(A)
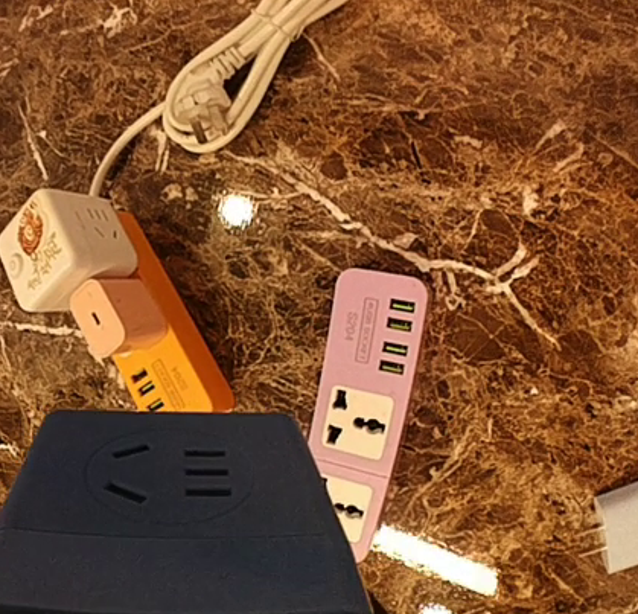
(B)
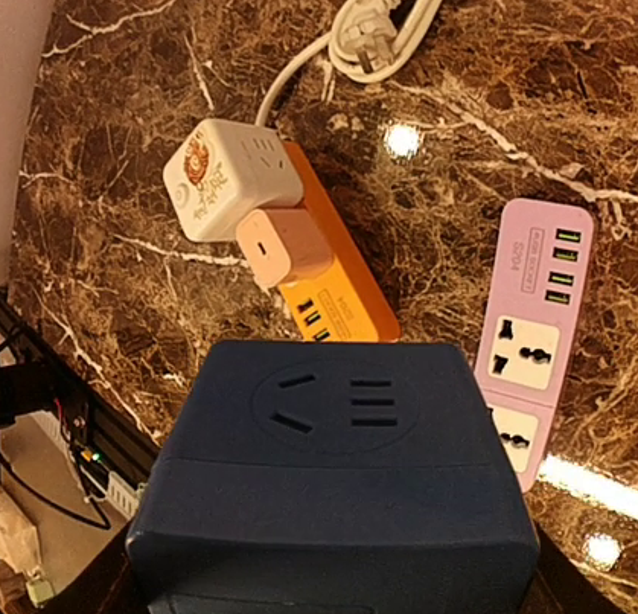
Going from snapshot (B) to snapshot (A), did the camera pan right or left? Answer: right
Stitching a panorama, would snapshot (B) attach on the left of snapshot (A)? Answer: yes
